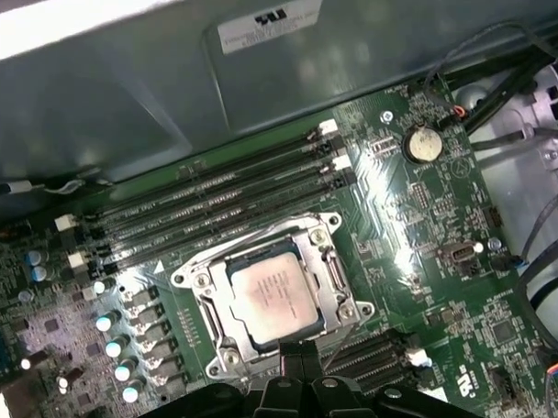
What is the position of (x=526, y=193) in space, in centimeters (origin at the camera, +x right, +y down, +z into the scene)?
(16.2, -1.0, 23.6)

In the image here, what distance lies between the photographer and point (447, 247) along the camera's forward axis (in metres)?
0.217

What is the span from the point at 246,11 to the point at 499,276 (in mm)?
211

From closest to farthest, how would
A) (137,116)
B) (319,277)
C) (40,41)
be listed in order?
(40,41) < (137,116) < (319,277)

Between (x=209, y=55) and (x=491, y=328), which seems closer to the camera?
(x=209, y=55)

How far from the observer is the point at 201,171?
8.17 inches

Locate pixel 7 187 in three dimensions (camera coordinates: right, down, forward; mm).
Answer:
(-116, -9, 155)

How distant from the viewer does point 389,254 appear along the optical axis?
214 millimetres

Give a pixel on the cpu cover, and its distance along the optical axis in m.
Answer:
[340,290], 0.205 m

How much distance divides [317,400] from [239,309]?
0.342 ft

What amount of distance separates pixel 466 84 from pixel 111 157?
222 millimetres

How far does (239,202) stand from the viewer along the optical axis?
0.680ft

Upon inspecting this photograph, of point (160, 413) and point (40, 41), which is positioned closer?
point (40, 41)

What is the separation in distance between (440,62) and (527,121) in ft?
0.323

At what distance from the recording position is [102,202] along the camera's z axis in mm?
202

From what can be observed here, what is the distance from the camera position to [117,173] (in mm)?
199

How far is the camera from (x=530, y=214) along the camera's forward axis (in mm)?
236

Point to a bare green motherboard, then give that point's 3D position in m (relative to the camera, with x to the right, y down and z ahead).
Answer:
[427,202], at (0.088, -0.004, 0.217)

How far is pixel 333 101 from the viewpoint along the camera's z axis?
0.681ft
